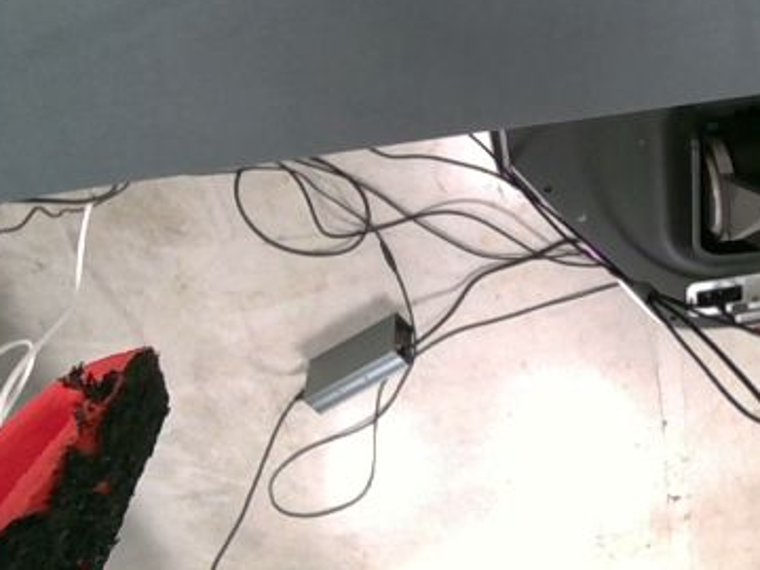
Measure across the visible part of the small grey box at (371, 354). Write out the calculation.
True span ≈ 23.9 cm
Endpoints: (305, 391), (410, 334)
Span in the image = √((410 − 305)² + (391 − 334)²) = 119 px
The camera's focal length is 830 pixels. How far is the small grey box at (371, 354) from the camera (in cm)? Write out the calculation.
Distance from the camera = focal length × true span ÷ span in the image = 830 × 23.9 ÷ 119 = 166.7 cm
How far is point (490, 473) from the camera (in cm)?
185.6
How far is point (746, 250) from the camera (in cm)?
111.2
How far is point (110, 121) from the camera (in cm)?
27.9
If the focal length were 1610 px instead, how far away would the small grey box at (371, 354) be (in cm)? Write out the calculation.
Distance from the camera = focal length × true span ÷ span in the image = 1610 × 23.9 ÷ 119 = 323.4 cm
